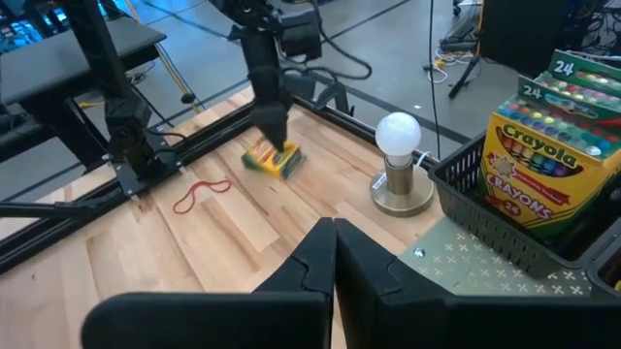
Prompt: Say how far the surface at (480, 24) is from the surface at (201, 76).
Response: 2488 mm

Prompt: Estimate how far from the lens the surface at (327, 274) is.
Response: 66 mm

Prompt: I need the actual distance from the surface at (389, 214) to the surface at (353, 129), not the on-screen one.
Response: 225 mm

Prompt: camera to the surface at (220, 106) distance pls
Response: 849 mm

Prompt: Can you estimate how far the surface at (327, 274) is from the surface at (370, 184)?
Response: 482 mm

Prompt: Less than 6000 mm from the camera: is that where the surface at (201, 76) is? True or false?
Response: True

